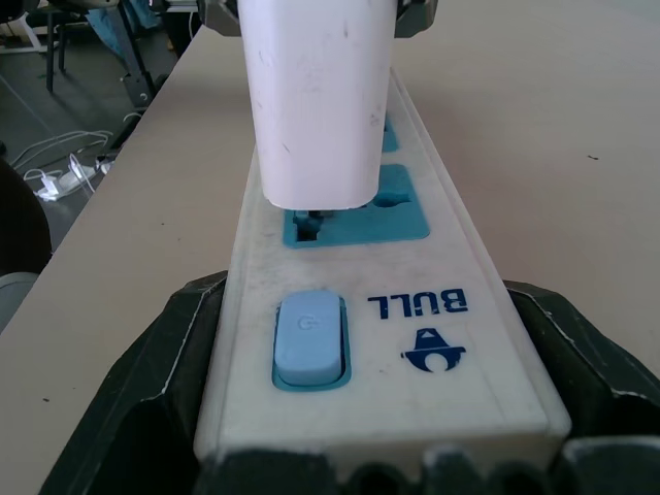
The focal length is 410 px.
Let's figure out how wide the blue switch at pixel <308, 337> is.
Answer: 1.1 cm.
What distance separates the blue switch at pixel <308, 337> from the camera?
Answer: 6.8 cm.
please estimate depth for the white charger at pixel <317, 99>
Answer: 6.7 cm.
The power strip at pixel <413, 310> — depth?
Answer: 7.5 cm.
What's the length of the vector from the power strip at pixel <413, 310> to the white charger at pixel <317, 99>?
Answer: 4.1 cm.
